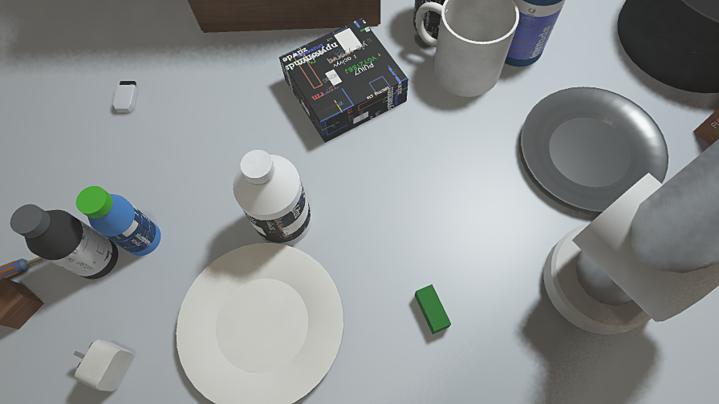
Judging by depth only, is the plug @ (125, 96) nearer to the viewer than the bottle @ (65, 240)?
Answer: no
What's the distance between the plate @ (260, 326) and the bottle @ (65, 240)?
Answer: 216 mm
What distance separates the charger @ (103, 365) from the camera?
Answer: 505 mm
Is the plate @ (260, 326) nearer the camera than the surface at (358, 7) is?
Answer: yes
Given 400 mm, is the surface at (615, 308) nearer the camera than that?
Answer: no
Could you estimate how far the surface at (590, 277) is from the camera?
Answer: 503 mm
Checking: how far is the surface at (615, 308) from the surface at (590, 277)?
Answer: 49 mm
